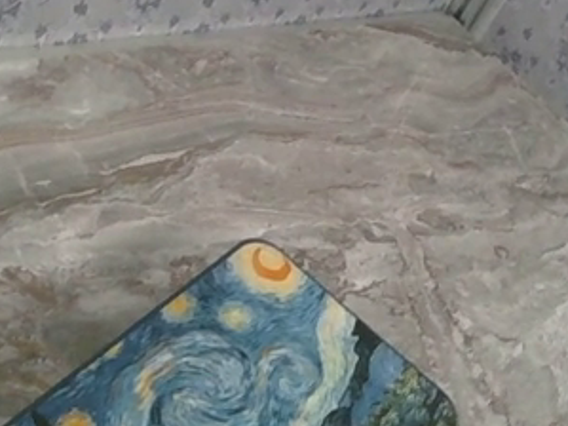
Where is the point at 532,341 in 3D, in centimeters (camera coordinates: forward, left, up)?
(50.6, -16.6, -8.4)

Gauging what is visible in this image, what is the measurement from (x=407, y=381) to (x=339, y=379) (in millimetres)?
35

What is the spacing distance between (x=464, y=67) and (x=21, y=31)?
42.7 cm

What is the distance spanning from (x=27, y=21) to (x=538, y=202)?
1.399 ft

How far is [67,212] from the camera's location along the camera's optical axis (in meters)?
0.43

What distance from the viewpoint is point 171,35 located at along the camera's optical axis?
58.6cm

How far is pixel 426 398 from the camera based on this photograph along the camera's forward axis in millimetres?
341

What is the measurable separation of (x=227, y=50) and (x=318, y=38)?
10.5 centimetres

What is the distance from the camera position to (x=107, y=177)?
45.9 cm

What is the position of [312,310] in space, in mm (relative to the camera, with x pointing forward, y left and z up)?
(349, -13, -44)

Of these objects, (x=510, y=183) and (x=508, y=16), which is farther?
(x=508, y=16)

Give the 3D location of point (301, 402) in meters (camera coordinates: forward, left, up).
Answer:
(0.314, -0.007, -0.076)

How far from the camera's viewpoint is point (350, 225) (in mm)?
514

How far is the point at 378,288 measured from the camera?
485mm

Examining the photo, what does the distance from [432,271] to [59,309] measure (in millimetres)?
251

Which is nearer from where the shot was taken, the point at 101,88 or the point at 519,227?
the point at 101,88

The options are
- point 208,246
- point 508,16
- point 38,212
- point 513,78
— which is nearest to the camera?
point 38,212

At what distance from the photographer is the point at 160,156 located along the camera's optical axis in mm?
490

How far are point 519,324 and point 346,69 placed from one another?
0.27 metres

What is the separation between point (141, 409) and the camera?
0.938 ft

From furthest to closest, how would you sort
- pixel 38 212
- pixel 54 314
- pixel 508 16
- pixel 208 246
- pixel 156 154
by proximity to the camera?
1. pixel 508 16
2. pixel 156 154
3. pixel 208 246
4. pixel 38 212
5. pixel 54 314

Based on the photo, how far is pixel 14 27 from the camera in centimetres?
51.5
